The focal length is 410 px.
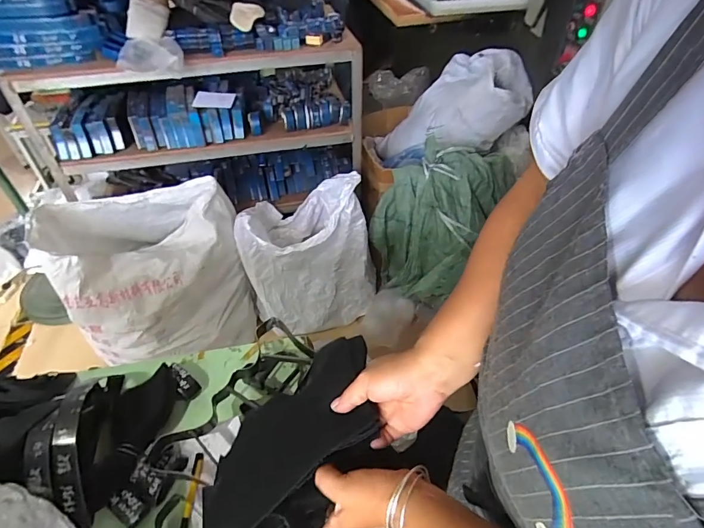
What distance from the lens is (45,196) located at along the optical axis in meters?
2.040

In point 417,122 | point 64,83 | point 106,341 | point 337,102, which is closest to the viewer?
point 64,83

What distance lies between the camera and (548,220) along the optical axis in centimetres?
26.0

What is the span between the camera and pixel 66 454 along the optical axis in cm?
58.8

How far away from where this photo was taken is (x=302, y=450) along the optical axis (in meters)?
0.465

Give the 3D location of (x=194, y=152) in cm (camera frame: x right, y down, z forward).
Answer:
(-55.6, -39.4, 143.4)

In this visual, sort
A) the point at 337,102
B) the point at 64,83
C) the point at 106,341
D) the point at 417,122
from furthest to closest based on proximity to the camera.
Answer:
1. the point at 417,122
2. the point at 337,102
3. the point at 106,341
4. the point at 64,83

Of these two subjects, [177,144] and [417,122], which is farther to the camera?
[417,122]

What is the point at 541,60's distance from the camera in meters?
1.599

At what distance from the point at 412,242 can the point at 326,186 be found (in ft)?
1.313

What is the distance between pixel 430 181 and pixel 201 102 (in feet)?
2.854

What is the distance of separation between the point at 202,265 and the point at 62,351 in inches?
35.47

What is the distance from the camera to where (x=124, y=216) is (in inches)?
58.31

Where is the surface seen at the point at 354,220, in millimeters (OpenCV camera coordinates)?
(10, -159, 1476)

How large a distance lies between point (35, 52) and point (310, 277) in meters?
1.099

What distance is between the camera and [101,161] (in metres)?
1.353

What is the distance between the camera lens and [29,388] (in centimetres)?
67.8

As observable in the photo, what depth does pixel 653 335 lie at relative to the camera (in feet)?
0.510

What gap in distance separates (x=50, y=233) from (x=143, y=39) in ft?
2.168

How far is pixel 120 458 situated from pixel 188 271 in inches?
31.78

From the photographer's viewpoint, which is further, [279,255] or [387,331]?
[387,331]

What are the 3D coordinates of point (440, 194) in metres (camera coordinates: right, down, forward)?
(0.322, -0.252, 1.479)

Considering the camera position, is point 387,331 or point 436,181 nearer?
point 436,181
